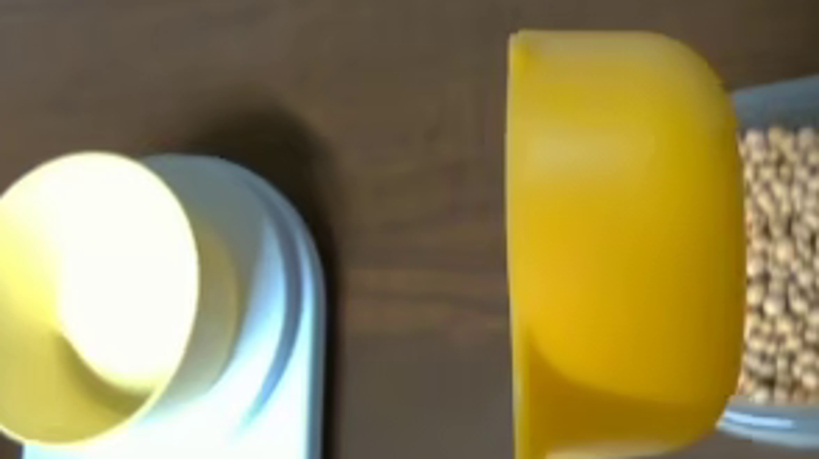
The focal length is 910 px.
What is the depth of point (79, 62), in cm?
48.2
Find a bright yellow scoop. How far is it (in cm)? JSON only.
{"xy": [625, 235], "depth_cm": 9.5}
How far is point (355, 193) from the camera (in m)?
0.422
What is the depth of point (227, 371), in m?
0.381
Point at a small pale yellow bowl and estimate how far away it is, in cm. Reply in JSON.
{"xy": [98, 287], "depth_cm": 40.4}
